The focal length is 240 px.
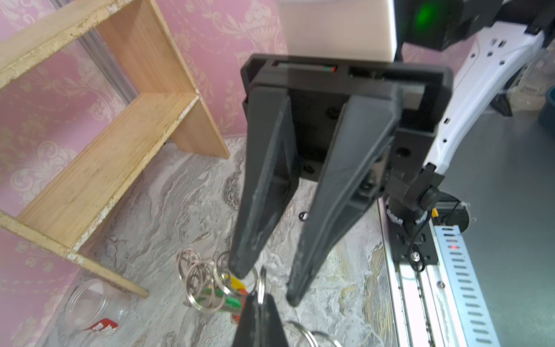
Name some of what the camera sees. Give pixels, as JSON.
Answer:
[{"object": "keyring", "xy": [262, 280]}, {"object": "keys", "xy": [230, 294]}]

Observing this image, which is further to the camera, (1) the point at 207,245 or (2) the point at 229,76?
(2) the point at 229,76

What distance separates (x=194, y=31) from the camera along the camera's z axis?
604mm

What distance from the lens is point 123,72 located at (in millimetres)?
702

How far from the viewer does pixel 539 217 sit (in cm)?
45.8

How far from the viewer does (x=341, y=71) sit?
115 millimetres

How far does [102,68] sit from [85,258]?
0.553m

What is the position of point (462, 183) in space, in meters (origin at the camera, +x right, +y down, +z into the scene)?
(0.374, 0.018, 0.524)

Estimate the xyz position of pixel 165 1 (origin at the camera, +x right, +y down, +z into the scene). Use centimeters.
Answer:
(-27.0, -38.6, 55.7)

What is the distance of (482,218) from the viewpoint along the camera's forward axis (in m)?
0.477

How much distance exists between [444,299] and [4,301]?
2.722 feet

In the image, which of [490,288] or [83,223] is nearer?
[83,223]

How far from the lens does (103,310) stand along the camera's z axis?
0.446 meters

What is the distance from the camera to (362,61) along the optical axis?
0.383 feet

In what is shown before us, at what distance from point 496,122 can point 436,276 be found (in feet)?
1.289

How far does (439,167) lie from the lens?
376 millimetres

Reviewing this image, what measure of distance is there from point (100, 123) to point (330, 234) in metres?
0.800

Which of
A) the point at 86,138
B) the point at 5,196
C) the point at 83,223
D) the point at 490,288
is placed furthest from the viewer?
the point at 86,138
